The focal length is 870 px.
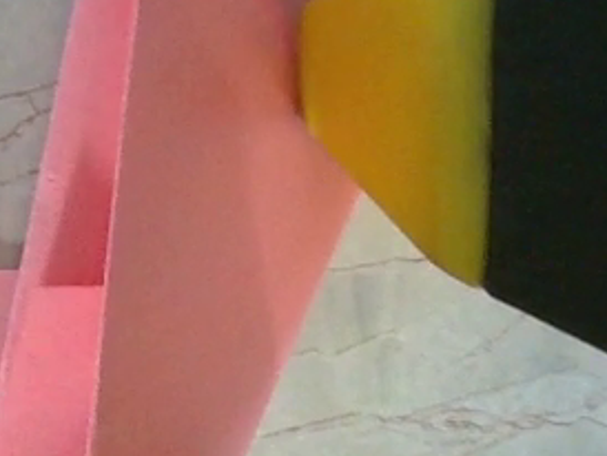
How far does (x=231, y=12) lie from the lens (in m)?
0.099

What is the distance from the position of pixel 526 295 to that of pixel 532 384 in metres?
0.088

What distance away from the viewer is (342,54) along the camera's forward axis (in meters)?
0.094

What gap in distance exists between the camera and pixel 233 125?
0.335 ft

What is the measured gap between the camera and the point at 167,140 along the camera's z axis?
97 millimetres

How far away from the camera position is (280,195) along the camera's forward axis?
10.9 centimetres

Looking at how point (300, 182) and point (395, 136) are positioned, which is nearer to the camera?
point (395, 136)

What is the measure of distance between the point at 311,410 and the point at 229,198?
0.036 meters

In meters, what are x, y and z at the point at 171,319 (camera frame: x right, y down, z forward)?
(-0.016, 0.011, 0.102)

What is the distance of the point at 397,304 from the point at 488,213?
0.054 m

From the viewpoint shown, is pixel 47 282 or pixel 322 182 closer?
pixel 47 282

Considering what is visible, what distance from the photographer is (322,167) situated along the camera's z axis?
11.2 centimetres

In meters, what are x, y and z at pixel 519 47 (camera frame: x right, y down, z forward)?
(0.017, -0.015, 0.071)

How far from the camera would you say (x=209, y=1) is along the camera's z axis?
9.7 centimetres

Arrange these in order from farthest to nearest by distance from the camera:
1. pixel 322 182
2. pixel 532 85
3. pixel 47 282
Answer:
pixel 322 182 → pixel 47 282 → pixel 532 85

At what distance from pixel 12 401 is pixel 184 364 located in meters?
0.022

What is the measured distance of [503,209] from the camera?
0.076 meters
